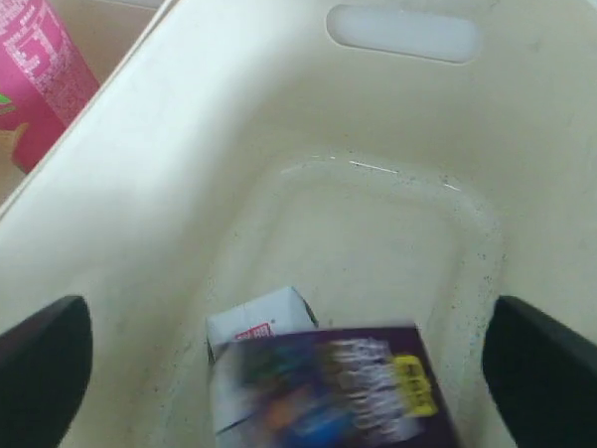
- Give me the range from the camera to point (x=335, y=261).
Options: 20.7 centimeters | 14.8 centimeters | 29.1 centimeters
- 29.1 centimeters
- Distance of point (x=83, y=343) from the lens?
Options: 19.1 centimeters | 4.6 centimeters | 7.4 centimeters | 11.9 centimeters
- 11.9 centimeters
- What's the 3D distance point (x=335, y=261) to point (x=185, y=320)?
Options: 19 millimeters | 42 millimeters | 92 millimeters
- 92 millimeters
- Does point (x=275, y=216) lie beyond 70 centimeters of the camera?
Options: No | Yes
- No
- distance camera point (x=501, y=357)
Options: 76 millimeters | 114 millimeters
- 114 millimeters
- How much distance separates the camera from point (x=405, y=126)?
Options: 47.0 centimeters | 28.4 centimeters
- 28.4 centimeters
